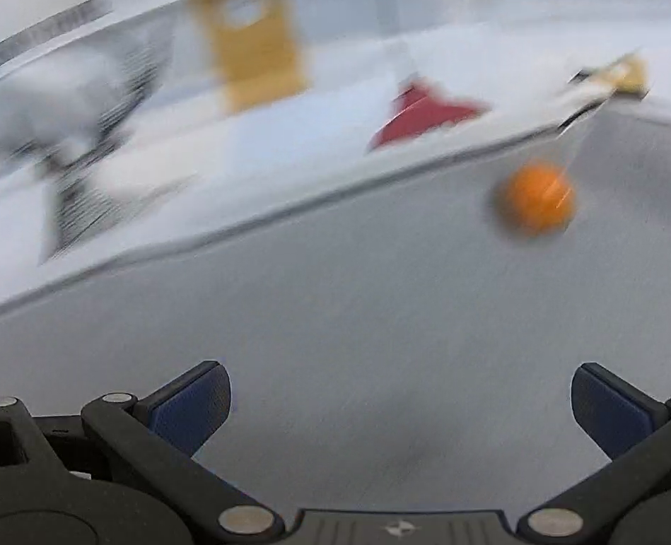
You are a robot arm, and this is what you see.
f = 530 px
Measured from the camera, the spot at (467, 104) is 0.332 m away.
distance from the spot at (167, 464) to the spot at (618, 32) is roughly 0.436 m
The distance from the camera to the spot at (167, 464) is 0.078 m.
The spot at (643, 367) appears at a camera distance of 0.229 m.
